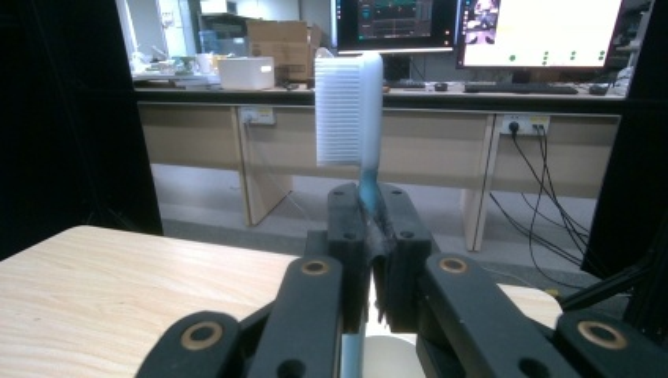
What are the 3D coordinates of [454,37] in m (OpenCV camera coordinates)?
(0.575, -0.722, 1.620)

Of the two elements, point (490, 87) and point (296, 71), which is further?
point (296, 71)

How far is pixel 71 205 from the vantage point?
4.620ft

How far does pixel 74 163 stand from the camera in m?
1.315

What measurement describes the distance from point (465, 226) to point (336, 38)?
3.879 ft

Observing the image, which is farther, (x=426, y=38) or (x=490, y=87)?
(x=426, y=38)

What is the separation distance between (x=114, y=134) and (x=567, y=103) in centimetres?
154.2

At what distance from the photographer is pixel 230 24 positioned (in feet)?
15.127

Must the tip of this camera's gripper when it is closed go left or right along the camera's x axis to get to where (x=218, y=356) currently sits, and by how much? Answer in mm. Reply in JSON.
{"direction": "left", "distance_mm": 26}

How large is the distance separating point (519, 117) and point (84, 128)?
1695 millimetres

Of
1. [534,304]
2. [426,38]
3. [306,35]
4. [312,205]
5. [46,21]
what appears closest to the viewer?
[534,304]

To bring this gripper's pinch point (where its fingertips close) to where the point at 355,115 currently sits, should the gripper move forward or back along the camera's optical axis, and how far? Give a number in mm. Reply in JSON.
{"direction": "back", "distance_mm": 20}

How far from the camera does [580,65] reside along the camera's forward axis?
4.879 feet

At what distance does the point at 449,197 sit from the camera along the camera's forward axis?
2.225 metres

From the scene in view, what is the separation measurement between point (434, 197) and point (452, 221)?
0.319m

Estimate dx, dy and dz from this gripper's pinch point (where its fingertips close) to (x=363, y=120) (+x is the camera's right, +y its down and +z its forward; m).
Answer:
(-0.001, -0.025, -0.021)

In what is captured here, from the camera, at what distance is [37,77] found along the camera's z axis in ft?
3.915

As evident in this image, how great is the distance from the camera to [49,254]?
20.85 inches

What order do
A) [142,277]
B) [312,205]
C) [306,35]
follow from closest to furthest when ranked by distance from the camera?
[142,277]
[306,35]
[312,205]

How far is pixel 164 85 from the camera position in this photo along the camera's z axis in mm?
1574

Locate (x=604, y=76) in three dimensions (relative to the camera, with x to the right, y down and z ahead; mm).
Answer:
(1204, -501, 1512)

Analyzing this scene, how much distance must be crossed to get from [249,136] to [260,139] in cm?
5.9

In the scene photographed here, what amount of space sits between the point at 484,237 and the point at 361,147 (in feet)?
6.051

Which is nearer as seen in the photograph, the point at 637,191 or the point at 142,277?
the point at 142,277

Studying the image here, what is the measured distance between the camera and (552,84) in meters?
1.470

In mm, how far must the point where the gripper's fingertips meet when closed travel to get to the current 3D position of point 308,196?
2165

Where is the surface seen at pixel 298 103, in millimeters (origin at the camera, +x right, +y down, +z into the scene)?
(-115, -282, 1127)
